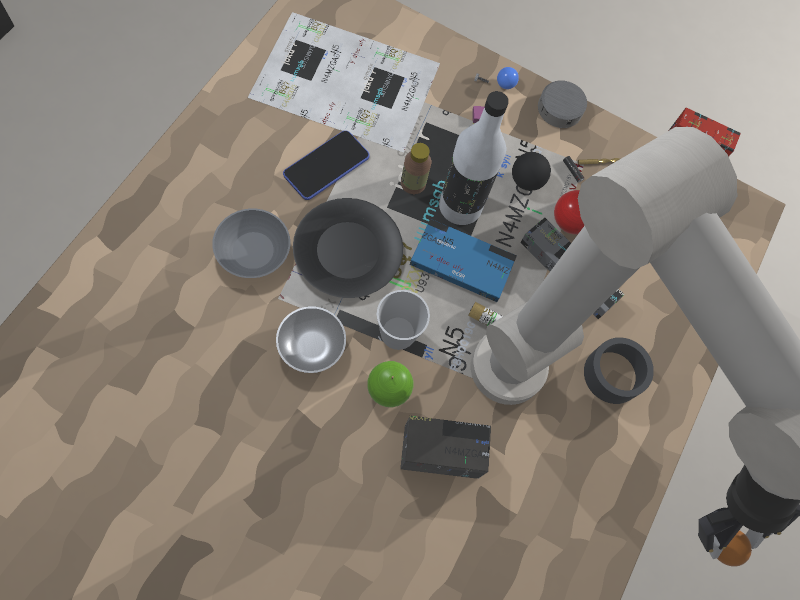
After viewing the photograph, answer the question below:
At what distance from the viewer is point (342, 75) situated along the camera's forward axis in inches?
53.97

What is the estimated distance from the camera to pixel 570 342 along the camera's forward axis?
1015 mm

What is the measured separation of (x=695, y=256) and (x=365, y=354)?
0.641 metres

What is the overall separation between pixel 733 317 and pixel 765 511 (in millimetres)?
236

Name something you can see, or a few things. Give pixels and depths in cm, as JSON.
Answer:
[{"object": "bowl", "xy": [311, 339], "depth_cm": 118.1}, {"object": "plate", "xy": [348, 248], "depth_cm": 124.3}]

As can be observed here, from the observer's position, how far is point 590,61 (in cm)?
234.1

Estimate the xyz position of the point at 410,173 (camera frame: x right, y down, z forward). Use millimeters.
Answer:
(17, -210, 1237)

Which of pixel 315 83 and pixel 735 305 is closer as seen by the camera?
pixel 735 305

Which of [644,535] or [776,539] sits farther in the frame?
[776,539]

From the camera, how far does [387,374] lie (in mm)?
1110

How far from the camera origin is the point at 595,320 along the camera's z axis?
1242 mm

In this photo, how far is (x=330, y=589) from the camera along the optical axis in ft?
3.463

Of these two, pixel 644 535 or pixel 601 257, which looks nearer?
pixel 601 257

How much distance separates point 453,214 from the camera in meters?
1.257

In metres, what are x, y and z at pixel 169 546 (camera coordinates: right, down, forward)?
(-0.326, 0.349, 1.056)

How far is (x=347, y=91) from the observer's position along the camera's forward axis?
53.52 inches

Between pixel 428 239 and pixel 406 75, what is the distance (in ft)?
1.138

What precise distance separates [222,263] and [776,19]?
2185 millimetres
